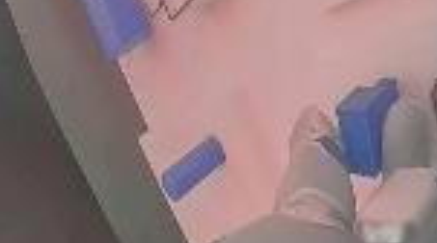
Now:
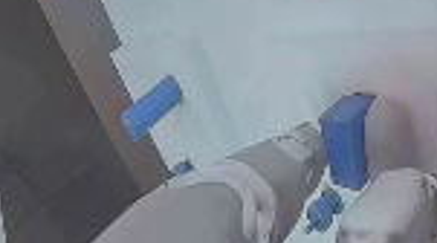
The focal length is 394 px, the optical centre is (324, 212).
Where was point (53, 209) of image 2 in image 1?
out of view
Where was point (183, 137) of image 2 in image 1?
[221, 201]
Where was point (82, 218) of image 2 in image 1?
out of view
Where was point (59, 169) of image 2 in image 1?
out of view
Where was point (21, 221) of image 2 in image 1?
out of view
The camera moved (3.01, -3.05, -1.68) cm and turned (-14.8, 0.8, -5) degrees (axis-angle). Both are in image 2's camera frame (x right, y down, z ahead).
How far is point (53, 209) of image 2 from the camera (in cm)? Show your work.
Match in image 1: out of view, so can't triangulate
Estimated depth ≈ 99.1 cm
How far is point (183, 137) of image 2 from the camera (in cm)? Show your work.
Match in image 1: (221, 201)
Lens distortion: too large to triangulate
Estimated depth ≈ 26.7 cm
